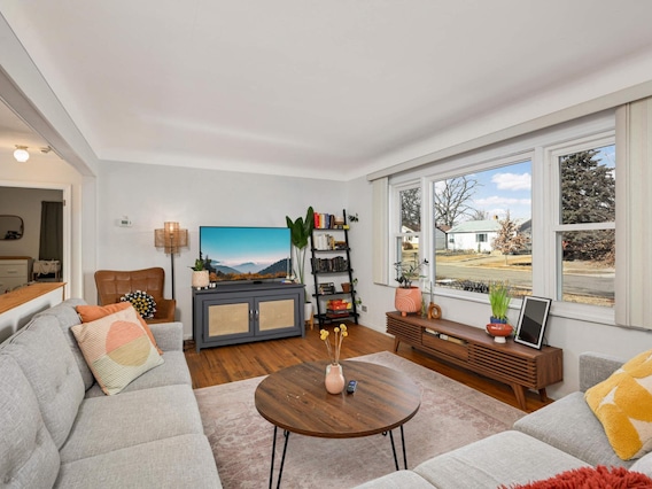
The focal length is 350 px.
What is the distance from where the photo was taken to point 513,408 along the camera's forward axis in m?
2.64

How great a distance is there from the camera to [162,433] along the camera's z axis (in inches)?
61.1

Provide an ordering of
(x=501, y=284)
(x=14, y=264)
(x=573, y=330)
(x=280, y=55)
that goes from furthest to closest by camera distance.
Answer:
(x=14, y=264)
(x=501, y=284)
(x=573, y=330)
(x=280, y=55)

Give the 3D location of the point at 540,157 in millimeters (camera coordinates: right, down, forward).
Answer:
(1832, -741, 2991)

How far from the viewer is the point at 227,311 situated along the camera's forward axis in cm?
439

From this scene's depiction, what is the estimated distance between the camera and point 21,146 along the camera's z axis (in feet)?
13.3

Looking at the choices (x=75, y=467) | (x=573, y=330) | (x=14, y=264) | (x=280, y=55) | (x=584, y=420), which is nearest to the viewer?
(x=75, y=467)

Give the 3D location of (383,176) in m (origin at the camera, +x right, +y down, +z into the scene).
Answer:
(0.78, -0.91, 4.70)

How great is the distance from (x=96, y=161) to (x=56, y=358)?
3281mm

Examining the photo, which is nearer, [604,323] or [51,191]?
[604,323]

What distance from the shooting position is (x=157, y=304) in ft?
13.5

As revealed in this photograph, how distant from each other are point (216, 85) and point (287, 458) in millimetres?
2574

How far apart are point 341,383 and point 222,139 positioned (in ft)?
9.97

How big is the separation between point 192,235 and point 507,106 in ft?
12.9

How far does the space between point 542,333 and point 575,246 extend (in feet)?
2.48

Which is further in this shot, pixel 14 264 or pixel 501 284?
pixel 14 264

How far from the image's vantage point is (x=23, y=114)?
87.1 inches

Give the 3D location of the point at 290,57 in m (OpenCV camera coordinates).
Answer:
(-0.22, -1.20, 2.27)

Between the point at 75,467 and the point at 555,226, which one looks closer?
the point at 75,467

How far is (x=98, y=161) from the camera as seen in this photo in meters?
4.26

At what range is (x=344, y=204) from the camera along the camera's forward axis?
19.2ft

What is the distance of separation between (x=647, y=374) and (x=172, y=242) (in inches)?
176

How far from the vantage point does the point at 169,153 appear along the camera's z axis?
452cm
